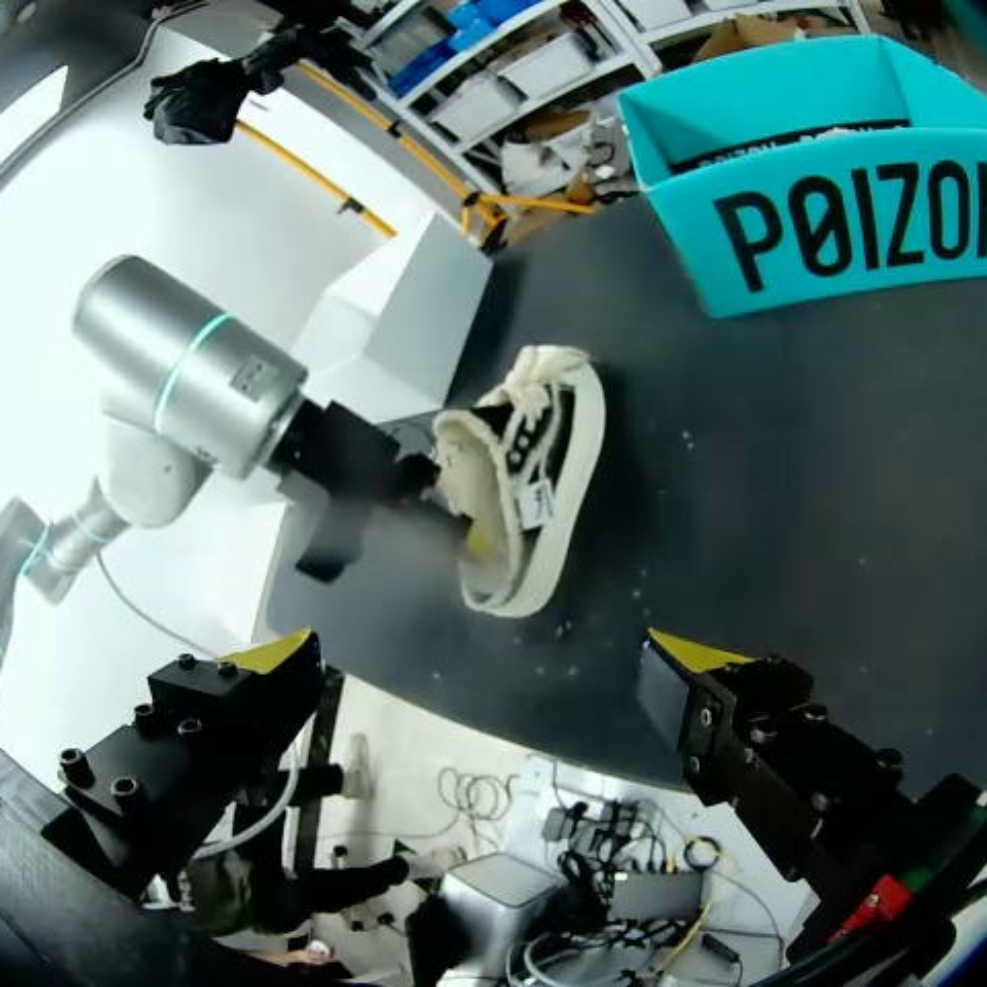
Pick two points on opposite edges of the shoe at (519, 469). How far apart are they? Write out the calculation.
True span ≈ 22.9 cm
Endpoints: (519, 354), (519, 615)
Apparent span = 615 - 354 = 261 px
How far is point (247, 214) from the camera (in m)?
1.421
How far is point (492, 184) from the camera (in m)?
2.123
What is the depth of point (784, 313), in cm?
29.4
